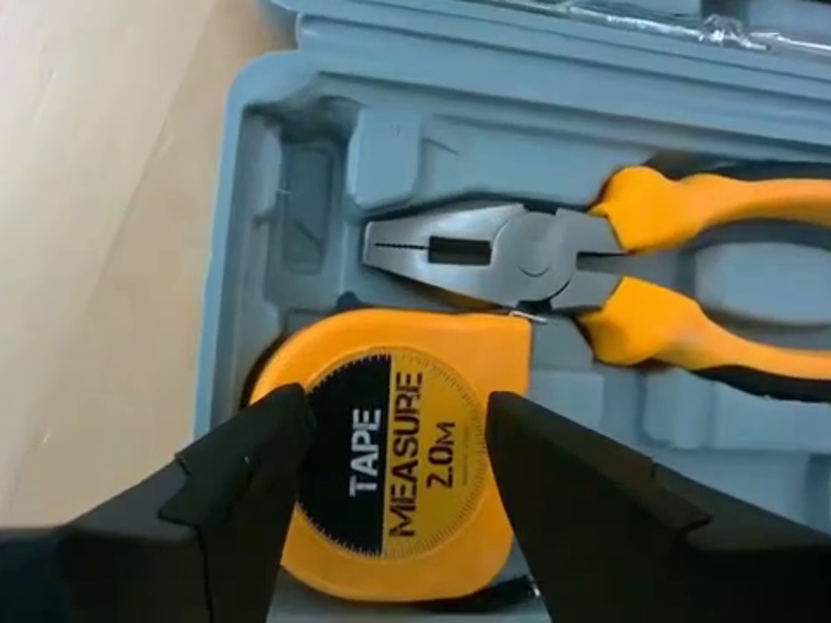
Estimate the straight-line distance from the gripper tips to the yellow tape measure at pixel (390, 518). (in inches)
0.8
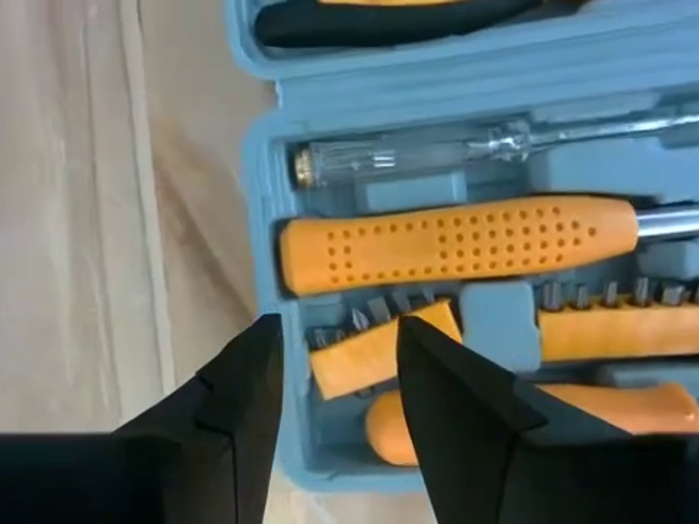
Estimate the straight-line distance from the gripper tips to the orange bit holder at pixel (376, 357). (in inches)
1.7
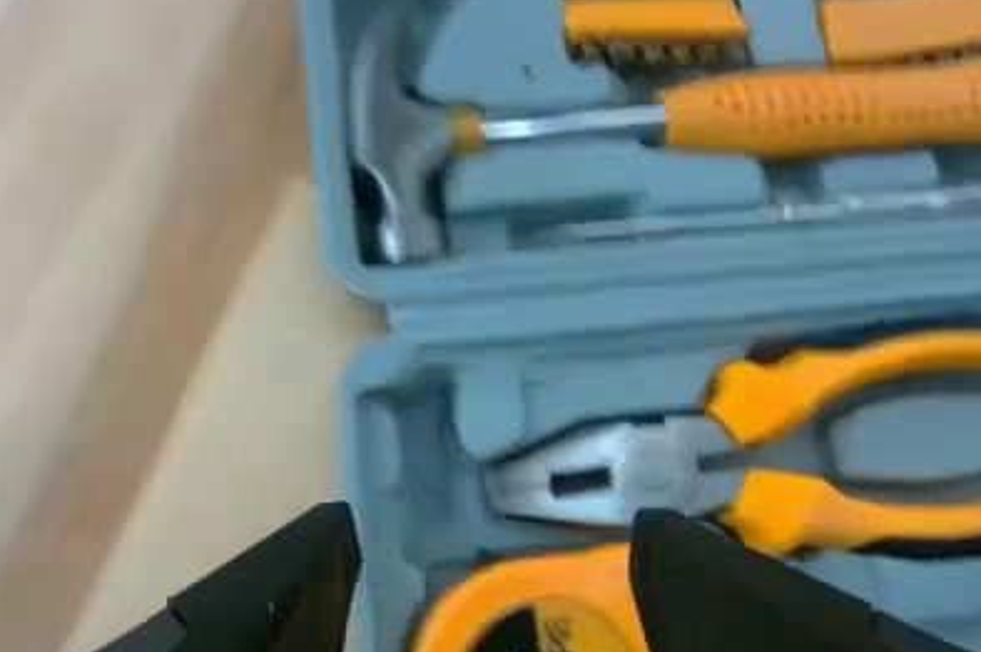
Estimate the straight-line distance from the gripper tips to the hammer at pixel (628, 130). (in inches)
5.4
